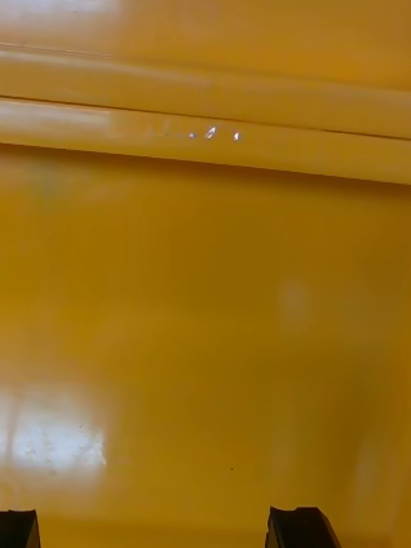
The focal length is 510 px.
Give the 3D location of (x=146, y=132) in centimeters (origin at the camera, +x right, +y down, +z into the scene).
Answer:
(-2.1, -4.9, 17.6)

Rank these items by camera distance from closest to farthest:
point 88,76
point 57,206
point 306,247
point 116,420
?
point 88,76 → point 57,206 → point 306,247 → point 116,420

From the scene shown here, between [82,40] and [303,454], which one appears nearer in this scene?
[82,40]

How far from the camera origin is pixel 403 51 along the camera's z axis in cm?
24.0

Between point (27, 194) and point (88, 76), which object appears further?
point (27, 194)

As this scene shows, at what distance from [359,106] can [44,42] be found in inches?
5.46

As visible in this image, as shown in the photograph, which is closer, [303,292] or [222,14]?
[222,14]

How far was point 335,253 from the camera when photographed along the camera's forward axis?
0.267 metres

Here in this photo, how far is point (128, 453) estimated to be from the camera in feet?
0.959

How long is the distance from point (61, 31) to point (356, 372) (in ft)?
0.755

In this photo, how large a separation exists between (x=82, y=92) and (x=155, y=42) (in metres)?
0.073

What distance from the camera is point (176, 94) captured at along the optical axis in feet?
0.570

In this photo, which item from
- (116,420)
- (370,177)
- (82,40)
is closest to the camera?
(370,177)

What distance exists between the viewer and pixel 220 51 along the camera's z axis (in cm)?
23.1

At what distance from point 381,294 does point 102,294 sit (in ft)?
0.482

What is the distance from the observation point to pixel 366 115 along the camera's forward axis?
0.182 metres

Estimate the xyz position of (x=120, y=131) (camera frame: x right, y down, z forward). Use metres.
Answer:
(-0.029, -0.050, 0.175)

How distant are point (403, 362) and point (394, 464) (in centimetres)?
6.9

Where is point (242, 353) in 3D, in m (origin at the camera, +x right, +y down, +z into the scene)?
(0.020, 0.043, 0.279)

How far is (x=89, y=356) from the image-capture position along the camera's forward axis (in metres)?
0.271

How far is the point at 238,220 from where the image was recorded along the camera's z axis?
0.256 meters

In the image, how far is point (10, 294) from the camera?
0.255 meters

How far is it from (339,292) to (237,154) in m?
0.121
